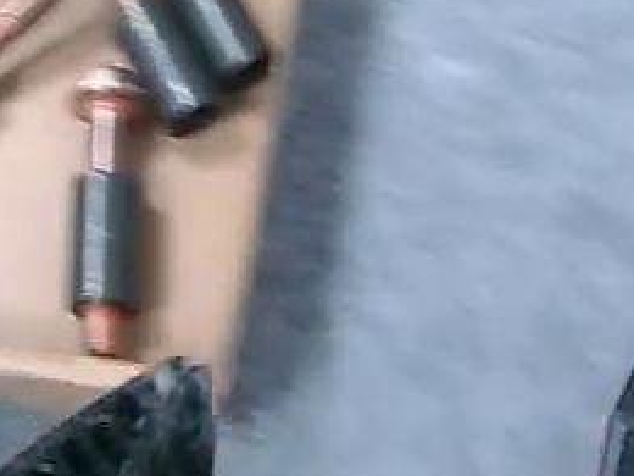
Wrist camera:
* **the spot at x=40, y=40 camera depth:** 301 millimetres
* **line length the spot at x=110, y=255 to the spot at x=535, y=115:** 118 millimetres
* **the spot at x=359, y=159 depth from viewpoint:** 292 millimetres
